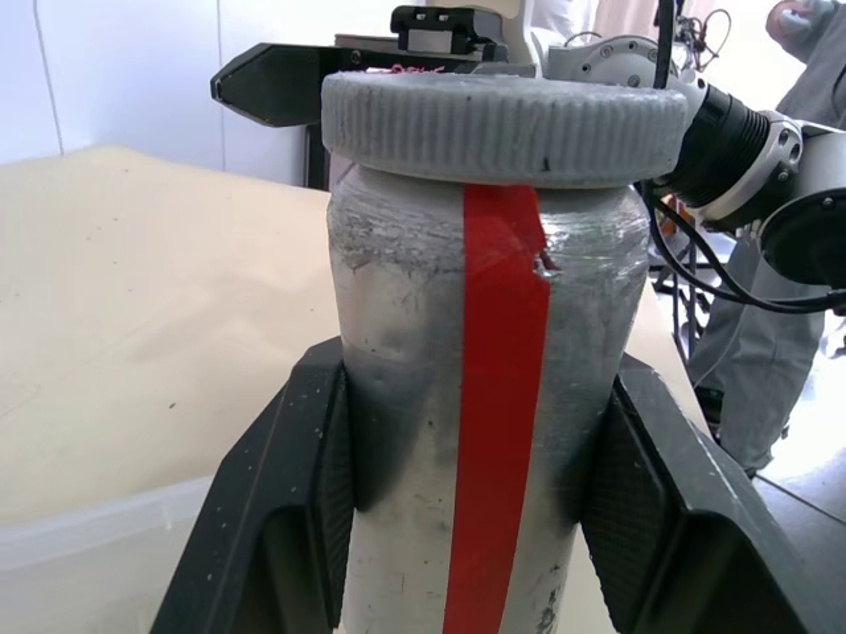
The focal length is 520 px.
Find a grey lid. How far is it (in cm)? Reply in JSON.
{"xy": [471, 128], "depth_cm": 5.7}
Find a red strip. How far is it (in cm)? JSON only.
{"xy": [506, 296], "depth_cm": 6.0}
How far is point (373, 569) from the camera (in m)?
0.085
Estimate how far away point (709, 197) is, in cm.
29.0
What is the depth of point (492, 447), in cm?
6.7
